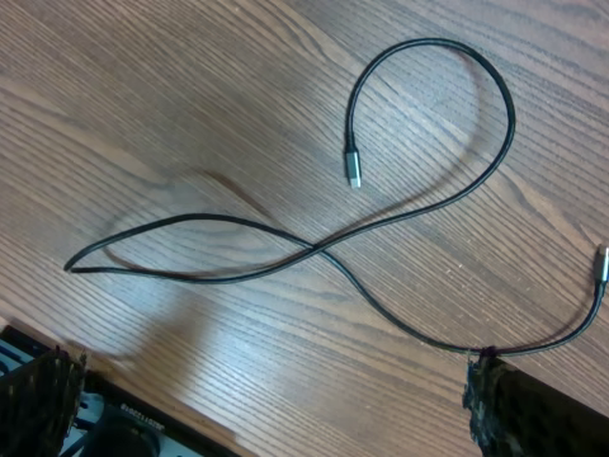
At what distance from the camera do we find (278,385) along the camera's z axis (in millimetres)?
397

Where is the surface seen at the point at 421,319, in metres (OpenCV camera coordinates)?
(0.106, 0.082, 0.380)

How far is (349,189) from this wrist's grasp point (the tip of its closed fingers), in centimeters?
26.1

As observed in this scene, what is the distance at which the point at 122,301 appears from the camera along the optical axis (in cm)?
36.7

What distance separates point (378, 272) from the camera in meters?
0.36

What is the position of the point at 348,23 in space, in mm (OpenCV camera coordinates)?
(32, -152, 307)

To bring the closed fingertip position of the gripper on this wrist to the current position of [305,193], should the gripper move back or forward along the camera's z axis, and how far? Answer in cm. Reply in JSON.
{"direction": "forward", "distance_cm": 24.8}

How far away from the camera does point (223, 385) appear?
396 mm

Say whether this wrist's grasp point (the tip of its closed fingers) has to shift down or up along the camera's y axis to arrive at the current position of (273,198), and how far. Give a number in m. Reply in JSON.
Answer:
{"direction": "up", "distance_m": 0.059}

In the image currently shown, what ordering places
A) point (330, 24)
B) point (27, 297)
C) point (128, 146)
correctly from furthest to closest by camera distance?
1. point (27, 297)
2. point (128, 146)
3. point (330, 24)

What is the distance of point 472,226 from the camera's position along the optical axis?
35.5 cm

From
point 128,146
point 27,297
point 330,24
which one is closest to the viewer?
point 330,24

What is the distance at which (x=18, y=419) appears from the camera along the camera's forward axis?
0.07m

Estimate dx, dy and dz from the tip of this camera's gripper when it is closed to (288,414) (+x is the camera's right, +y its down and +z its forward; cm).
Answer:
(-0.9, 15.1, 31.3)

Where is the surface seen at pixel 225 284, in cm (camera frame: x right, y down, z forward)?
(-7.1, 5.1, 36.5)

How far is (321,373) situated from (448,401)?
0.13 meters

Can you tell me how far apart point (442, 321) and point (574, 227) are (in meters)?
0.13

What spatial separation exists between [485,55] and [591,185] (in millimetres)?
140

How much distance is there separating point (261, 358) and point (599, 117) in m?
0.35

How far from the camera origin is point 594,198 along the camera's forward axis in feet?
1.15

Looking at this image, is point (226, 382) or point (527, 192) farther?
point (226, 382)

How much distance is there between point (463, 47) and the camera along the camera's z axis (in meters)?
0.31

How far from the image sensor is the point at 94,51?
0.31m

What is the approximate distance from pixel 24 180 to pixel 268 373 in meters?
0.28

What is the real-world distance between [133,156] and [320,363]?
0.25 meters

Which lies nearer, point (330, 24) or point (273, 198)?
point (330, 24)
